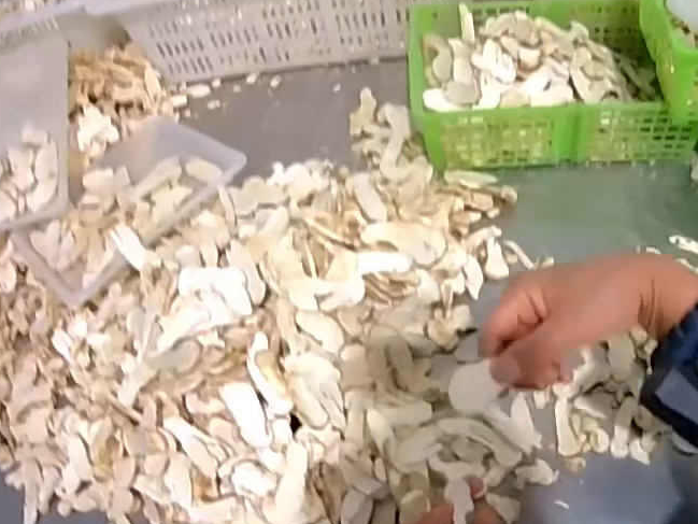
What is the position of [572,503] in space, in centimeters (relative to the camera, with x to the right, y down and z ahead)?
(18.8, 20.6, 51.3)

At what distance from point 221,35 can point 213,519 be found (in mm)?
647

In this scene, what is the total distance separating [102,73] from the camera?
0.84 meters

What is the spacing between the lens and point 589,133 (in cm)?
68.9

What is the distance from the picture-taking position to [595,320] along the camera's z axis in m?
0.40

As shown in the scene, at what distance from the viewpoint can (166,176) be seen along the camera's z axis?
2.560ft

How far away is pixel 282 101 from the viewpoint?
881mm

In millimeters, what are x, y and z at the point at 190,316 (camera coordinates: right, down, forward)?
(-131, 44, 533)

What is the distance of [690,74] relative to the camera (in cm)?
56.9

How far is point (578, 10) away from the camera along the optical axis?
0.78 m

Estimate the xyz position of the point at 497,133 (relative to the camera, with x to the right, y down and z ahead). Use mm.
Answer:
(162, -142, 702)

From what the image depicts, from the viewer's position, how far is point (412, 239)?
60.1 centimetres

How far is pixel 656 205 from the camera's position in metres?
0.67
